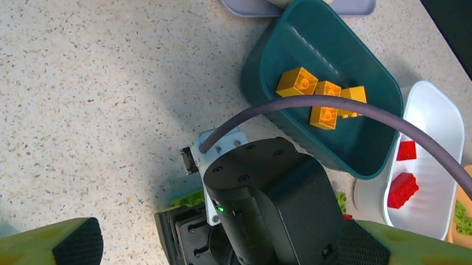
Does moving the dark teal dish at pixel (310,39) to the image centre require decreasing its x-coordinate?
Yes
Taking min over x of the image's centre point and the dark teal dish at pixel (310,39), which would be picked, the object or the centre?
The centre
